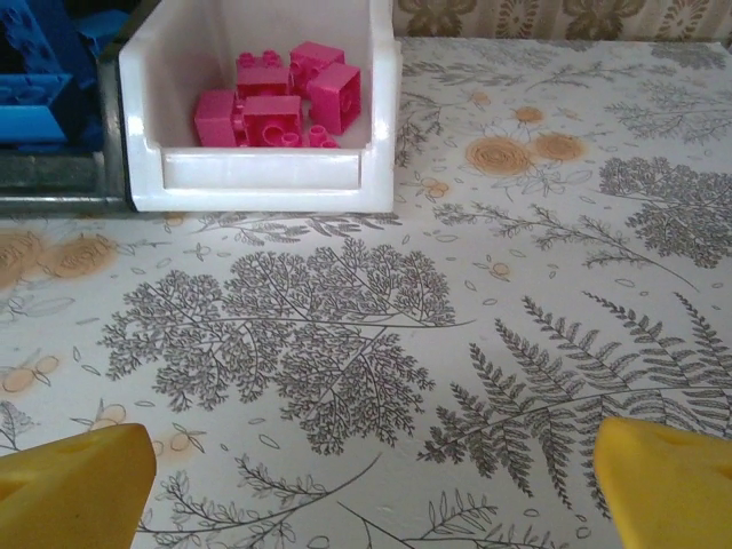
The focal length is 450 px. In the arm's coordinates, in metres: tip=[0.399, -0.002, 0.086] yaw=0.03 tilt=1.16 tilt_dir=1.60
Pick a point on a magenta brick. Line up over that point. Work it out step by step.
Magenta brick: pixel (334, 90)
Going straight down, the gripper lands at: (374, 526)
Gap right in the picture: about -0.018 m
Gap up in the picture: about 0.219 m
Picture right, in the arm's axes = (cos(yaw), sin(yaw)) = (cos(0.03), sin(0.03)) = (1.000, 0.030)
Picture up, in the arm's axes = (-sin(yaw), cos(yaw)) = (-0.030, 1.000)
Move = gap right * picture right + gap up * picture up = -0.018 * (1.000, 0.030) + 0.219 * (-0.030, 1.000) = (-0.025, 0.218) m
Target = tip + move = (0.399, -0.002) + (-0.025, 0.218) = (0.374, 0.216) m
Length of the move = sqrt((-0.025)^2 + 0.218^2) = 0.219 m
Lined up before moving (within 0.02 m)? 0.219 >= 0.02, so no
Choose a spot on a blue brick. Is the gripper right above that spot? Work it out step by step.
Blue brick: pixel (39, 103)
Going straight down, the gripper lands at: (374, 526)
Gap right in the picture: about -0.159 m
Gap up in the picture: about 0.171 m
Picture right, in the arm's axes = (cos(yaw), sin(yaw)) = (cos(0.03), sin(0.03)) = (1.000, 0.030)
Picture up, in the arm's axes = (-sin(yaw), cos(yaw)) = (-0.030, 1.000)
Move = gap right * picture right + gap up * picture up = -0.159 * (1.000, 0.030) + 0.171 * (-0.030, 1.000) = (-0.164, 0.166) m
Target = tip + move = (0.399, -0.002) + (-0.164, 0.166) = (0.235, 0.164) m
Length of the move = sqrt((-0.164)^2 + 0.166^2) = 0.233 m
Lined up (within 0.02 m)? 0.233 >= 0.02, so no
